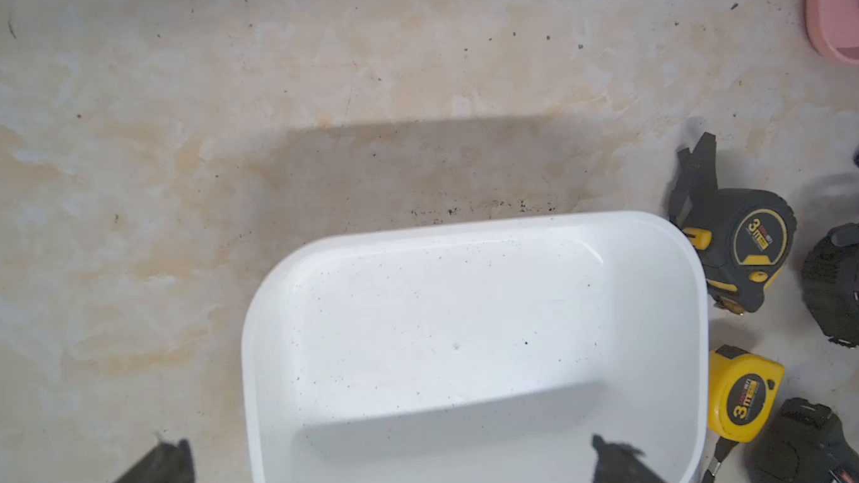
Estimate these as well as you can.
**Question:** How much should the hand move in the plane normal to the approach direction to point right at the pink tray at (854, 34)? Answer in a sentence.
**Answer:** In the tool frame, pointing the fingers straight at the pink tray at (854, 34) calls for a shift of 32.8 cm right and 6.3 cm up.

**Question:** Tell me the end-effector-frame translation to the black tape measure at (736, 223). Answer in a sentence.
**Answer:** Go 22.3 cm right, 3.3 cm down and 16.9 cm forward.

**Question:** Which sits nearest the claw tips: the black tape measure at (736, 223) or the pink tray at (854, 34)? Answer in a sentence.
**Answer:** It's the black tape measure.

